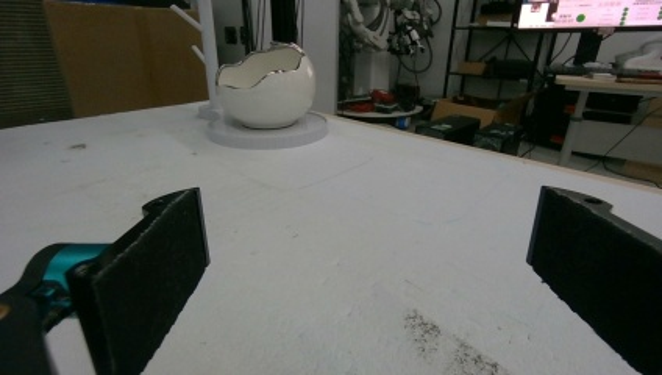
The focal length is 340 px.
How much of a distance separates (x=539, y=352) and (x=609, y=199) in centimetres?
21.3

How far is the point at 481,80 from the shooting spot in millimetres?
2522

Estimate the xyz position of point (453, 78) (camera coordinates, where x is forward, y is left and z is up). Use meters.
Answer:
(2.658, -0.967, 0.850)

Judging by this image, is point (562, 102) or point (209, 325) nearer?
point (209, 325)

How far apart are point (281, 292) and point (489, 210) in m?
0.184

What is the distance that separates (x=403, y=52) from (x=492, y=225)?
252.9cm

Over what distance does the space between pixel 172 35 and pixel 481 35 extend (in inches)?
86.22

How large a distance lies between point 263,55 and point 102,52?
2.425ft

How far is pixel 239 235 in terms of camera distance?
0.791ft

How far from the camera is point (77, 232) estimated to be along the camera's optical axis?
0.243 m

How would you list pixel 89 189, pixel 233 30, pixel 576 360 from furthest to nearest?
pixel 233 30, pixel 89 189, pixel 576 360

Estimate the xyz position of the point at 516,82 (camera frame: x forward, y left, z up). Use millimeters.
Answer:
(2366, -1301, 737)

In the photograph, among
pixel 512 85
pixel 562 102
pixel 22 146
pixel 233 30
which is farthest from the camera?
pixel 512 85

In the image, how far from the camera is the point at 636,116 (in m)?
1.632

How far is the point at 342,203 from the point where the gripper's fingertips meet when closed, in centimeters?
17.2

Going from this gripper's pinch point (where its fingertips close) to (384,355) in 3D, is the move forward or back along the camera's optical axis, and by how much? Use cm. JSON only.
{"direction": "forward", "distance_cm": 3.9}

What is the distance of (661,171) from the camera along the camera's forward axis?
1.588m

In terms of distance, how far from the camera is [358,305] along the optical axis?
0.180 m

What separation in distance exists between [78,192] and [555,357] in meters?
0.367

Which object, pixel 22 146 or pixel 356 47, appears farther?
pixel 356 47

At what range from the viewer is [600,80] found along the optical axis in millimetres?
1077

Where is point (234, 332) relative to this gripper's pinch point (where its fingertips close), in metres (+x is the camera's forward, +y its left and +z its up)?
(0.051, 0.055, -0.063)

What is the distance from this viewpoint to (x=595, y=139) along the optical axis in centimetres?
166.5

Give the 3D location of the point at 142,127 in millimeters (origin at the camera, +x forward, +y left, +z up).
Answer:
(501, 278, 89)

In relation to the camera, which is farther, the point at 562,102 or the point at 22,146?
the point at 562,102

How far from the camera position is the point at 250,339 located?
15.9 centimetres

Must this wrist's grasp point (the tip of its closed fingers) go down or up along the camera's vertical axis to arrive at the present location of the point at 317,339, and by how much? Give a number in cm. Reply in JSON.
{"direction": "down", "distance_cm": 6.5}
